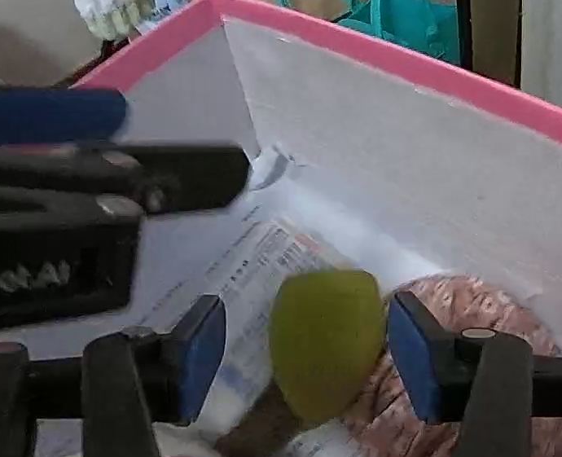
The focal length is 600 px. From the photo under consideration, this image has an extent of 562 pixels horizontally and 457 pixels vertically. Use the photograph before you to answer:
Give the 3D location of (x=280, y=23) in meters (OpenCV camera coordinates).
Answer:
(0.000, -0.075, 0.214)

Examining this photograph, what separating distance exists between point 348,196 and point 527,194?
0.097m

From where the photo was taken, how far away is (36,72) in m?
1.410

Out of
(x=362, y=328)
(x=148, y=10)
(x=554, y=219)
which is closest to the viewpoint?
(x=554, y=219)

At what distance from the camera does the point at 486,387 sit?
81 millimetres

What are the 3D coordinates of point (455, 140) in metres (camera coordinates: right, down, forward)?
(0.057, -0.028, 0.190)

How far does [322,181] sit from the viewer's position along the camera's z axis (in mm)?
274

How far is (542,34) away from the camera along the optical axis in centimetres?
85.6

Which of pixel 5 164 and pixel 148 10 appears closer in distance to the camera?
pixel 5 164

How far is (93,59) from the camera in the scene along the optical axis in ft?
4.942

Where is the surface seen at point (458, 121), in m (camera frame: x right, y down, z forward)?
(0.056, -0.033, 0.182)

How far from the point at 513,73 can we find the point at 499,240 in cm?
95.0

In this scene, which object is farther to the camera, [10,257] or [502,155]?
[502,155]

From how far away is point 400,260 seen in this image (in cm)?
25.6

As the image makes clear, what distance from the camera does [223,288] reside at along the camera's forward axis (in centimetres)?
27.1

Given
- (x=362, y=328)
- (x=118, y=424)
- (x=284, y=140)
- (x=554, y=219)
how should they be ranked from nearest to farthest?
(x=118, y=424), (x=554, y=219), (x=362, y=328), (x=284, y=140)

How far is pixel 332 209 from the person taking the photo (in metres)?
0.279

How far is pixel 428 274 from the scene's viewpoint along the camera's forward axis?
248 mm

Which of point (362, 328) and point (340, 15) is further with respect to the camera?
point (340, 15)

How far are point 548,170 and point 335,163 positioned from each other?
106 mm

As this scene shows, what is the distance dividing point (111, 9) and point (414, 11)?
46.4 cm

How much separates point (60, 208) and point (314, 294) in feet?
0.409

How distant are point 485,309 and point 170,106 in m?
0.145
